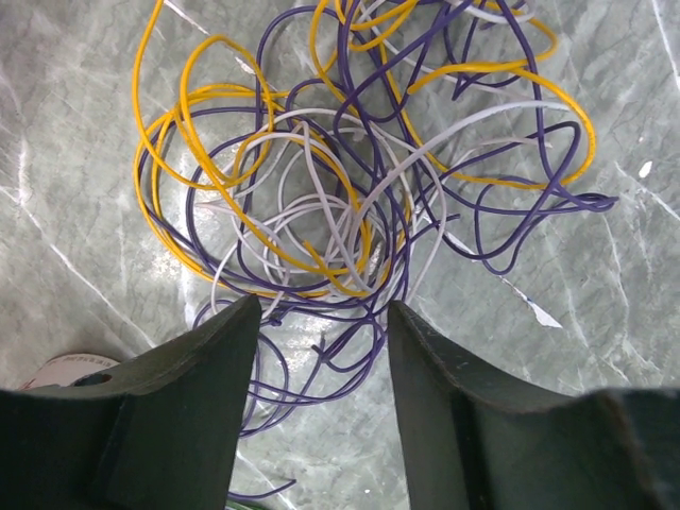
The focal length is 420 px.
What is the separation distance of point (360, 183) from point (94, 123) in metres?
0.120

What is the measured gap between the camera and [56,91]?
0.573ft

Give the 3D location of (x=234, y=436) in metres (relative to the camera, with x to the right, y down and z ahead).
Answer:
(-0.028, 0.047, 0.110)

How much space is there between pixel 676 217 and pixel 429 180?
13.2 centimetres

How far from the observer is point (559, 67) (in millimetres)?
185

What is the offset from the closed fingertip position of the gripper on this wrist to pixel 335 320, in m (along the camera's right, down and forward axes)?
(0.004, 0.015, 0.066)

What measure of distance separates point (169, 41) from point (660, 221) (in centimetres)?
25.0

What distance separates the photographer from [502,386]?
0.074 metres

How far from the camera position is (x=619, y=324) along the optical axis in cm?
22.8

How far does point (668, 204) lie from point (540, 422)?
0.748ft

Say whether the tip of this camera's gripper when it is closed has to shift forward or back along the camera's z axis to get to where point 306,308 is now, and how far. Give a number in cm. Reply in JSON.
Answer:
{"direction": "forward", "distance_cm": 6.3}

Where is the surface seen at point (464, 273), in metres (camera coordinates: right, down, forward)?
(0.065, 0.008, 0.213)

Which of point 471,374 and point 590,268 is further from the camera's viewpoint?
point 590,268

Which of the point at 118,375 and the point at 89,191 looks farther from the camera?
the point at 89,191

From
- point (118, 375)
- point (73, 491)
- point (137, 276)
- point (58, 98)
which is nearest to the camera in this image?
point (73, 491)

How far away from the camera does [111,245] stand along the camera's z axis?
196mm

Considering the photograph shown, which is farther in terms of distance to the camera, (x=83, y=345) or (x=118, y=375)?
(x=83, y=345)

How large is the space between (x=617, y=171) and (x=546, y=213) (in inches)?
1.75

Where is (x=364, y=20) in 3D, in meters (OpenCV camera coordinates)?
(0.011, -0.101, 0.175)

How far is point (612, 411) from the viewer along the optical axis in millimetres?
32

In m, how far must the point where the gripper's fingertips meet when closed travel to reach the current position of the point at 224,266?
0.074

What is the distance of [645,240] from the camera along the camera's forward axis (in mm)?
214

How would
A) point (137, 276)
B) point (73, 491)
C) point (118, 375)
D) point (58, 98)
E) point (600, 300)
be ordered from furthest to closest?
1. point (600, 300)
2. point (137, 276)
3. point (58, 98)
4. point (118, 375)
5. point (73, 491)

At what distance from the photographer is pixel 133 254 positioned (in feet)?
0.651

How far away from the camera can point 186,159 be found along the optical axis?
187 mm

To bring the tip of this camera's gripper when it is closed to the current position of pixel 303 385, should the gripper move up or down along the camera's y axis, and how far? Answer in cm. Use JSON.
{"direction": "down", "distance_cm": 5.2}

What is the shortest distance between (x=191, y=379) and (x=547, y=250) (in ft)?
0.627
